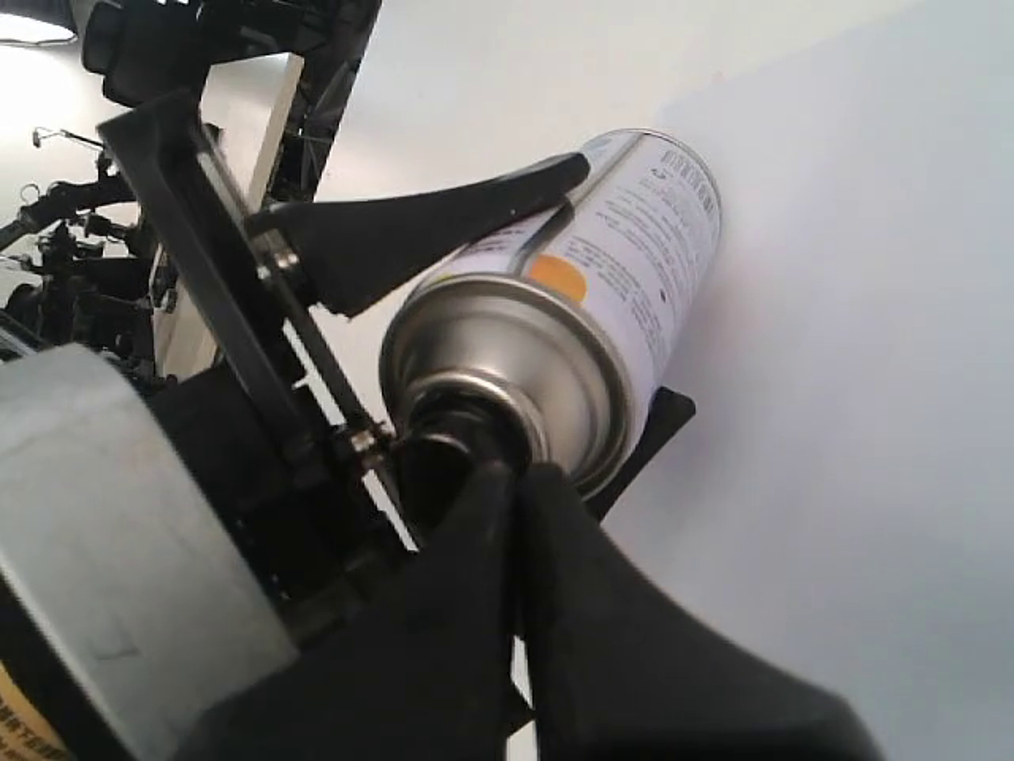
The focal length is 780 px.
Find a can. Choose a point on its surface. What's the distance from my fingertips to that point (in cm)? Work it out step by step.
Where the fingertips would meet: at (515, 567), depth ≈ 12.0 cm
Can: at (550, 321), depth ≈ 13.8 cm
Forward = object depth − fingertip depth = 13.8 − 12.0 = 1.8 cm
Right of the fingertips ≈ 0.7 cm
Down from the fingertips ≈ -3.8 cm
Distance = √(forward² + right² + down²) = √(1.8² + 0.7² + (-3.8)²) = 4.3 cm
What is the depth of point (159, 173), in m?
0.134
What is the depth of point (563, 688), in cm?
6.0
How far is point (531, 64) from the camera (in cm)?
39.0
